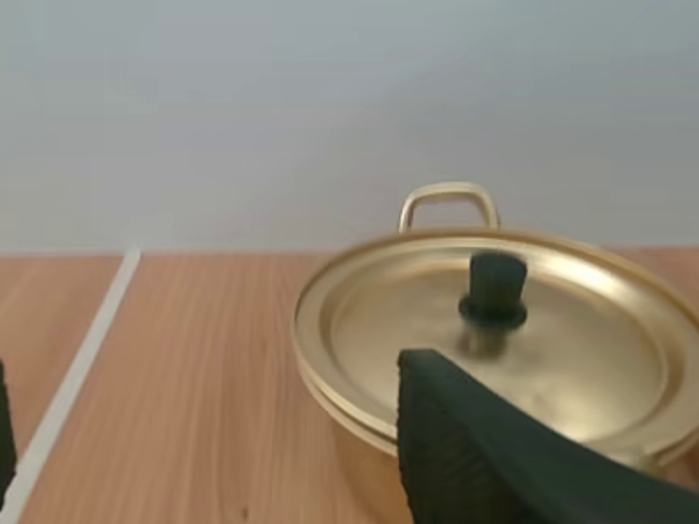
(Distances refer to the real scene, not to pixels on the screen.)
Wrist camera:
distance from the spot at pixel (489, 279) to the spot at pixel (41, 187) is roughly 0.346m
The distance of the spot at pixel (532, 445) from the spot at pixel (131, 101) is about 0.422m.
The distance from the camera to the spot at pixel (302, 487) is 0.305m.
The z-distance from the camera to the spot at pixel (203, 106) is 0.451m.
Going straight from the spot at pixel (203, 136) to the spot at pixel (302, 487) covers 0.254m.
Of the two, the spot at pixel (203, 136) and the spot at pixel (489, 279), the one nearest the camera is the spot at pixel (489, 279).
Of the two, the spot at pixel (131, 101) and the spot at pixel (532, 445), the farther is the spot at pixel (131, 101).
